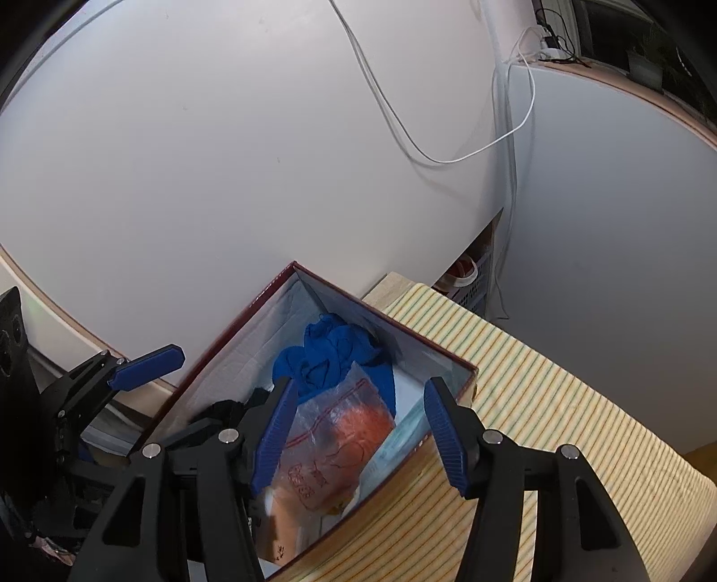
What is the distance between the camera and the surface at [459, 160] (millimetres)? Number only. 314
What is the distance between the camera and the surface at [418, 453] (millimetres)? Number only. 135
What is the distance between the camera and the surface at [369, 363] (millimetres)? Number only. 244
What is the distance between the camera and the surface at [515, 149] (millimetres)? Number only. 375
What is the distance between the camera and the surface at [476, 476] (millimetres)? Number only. 63
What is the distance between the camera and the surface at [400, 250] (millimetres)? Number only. 345
